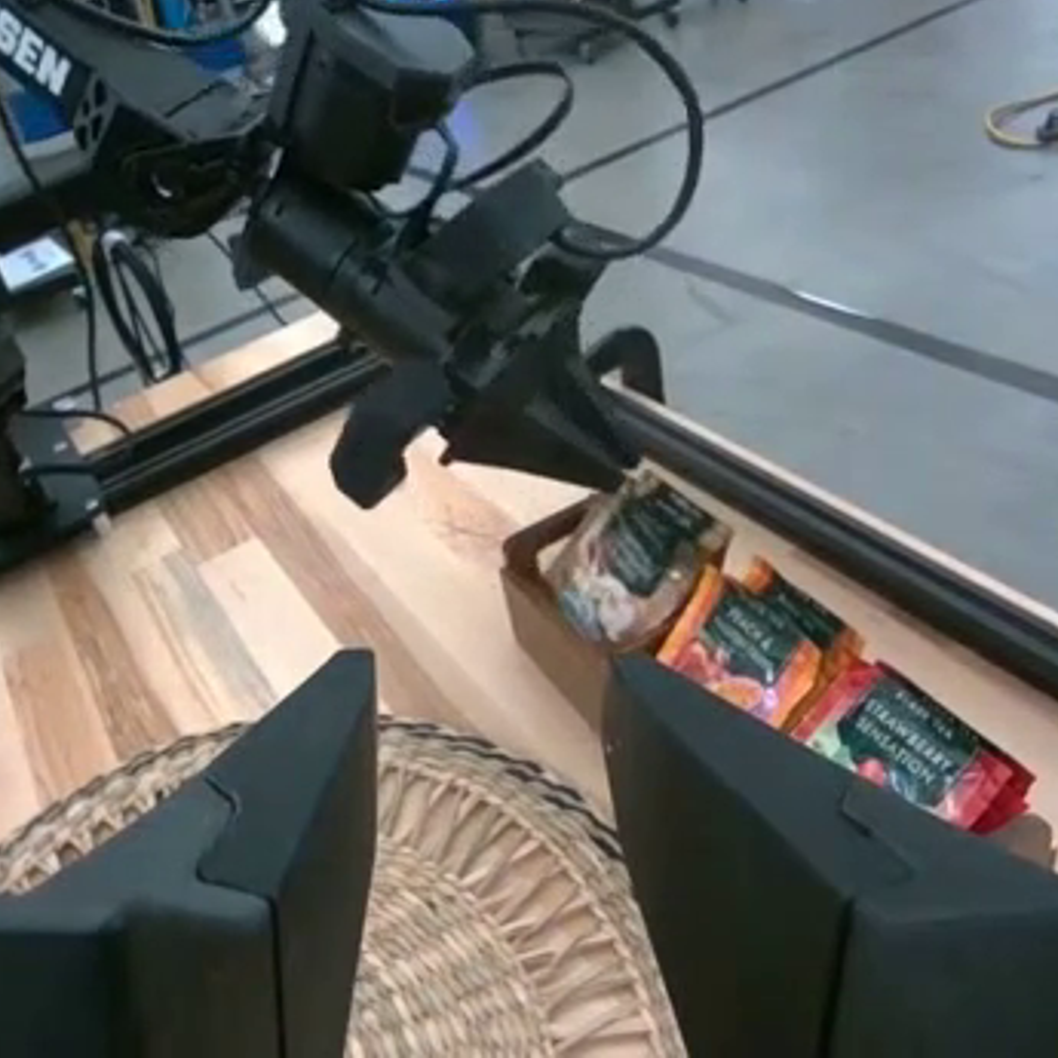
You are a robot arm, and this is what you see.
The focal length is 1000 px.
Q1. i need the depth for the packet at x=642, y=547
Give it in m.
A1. Around 0.461 m

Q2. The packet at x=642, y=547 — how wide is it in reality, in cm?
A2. Around 7.8 cm

